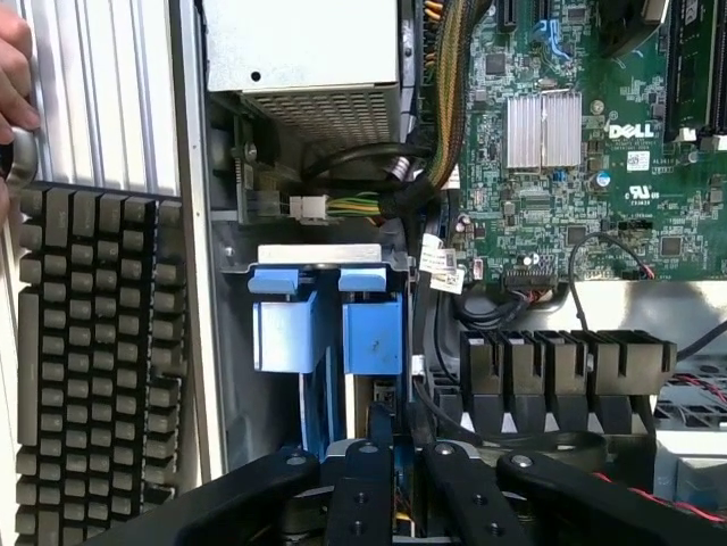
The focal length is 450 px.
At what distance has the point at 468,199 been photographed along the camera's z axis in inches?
11.33

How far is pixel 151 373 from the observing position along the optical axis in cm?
31.9

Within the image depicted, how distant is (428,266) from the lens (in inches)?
9.18

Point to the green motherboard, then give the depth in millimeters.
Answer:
[591,125], 275 millimeters

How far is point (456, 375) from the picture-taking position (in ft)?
0.918

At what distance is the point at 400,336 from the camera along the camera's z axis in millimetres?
163

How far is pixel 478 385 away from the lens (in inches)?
8.91

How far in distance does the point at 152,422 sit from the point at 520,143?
0.308 meters

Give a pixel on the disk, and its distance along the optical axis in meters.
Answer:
[373,337], 0.163 meters

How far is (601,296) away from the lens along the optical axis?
0.973ft

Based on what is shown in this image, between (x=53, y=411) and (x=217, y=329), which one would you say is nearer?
(x=217, y=329)

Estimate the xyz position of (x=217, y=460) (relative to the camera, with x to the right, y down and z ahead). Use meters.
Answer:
(-0.052, 0.065, 0.159)

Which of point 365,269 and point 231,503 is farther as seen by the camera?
point 365,269

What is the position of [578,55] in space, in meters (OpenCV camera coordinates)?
(0.132, -0.137, 0.271)

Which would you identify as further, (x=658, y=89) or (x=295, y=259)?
(x=658, y=89)

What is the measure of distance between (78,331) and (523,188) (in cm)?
31.7

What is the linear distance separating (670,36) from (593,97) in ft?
0.177

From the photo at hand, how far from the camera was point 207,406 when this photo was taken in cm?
15.6

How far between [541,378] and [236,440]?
0.148 m

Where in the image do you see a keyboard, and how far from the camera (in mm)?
(97, 375), 314 mm
